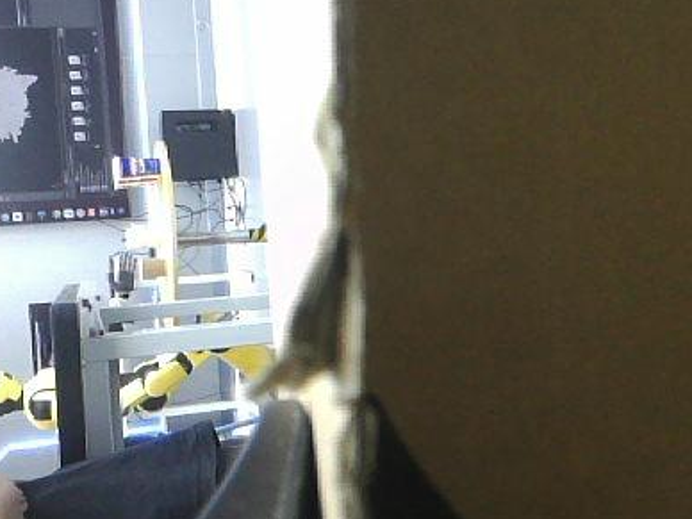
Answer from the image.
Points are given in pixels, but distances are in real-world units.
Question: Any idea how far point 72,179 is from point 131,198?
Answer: 0.31 m.

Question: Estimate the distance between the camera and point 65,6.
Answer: 4.44 m.

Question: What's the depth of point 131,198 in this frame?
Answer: 4.58 m.

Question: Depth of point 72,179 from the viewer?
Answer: 4.52 m.

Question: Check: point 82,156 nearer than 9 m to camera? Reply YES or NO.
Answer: YES.

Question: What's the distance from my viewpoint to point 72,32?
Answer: 4.46 m.

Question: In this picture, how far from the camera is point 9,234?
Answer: 4.46 m.

